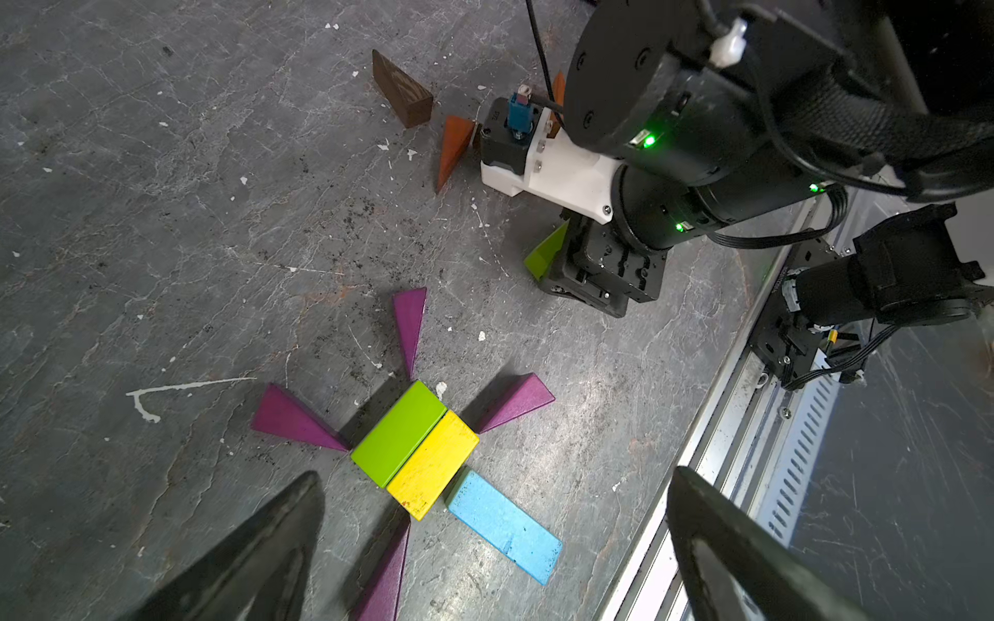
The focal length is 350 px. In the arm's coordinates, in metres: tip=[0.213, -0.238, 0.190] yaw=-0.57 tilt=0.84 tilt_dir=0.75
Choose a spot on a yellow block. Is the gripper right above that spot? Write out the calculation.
Yellow block: at (433, 464)
Where the gripper would land: (436, 455)
Offset right in the image ≈ -0.001 m
Offset up in the image ≈ -0.006 m
Image right, in the arm's axes = (cos(yaw), sin(yaw)) = (cos(-0.57), sin(-0.57)) = (0.842, -0.540)
Image up, in the arm's axes = (-sin(yaw), cos(yaw)) = (0.540, 0.842)
Move = offset right × image right + offset up × image up = -0.001 × (0.842, -0.540) + (-0.006) × (0.540, 0.842) = (-0.004, -0.005) m
Target = tip + move = (0.213, -0.238) + (-0.004, -0.005) = (0.209, -0.243) m
Distance to move = √((-0.004)² + (-0.005)²) = 0.006 m
Lined up (within 0.02 m)? 0.006 < 0.02, so yes
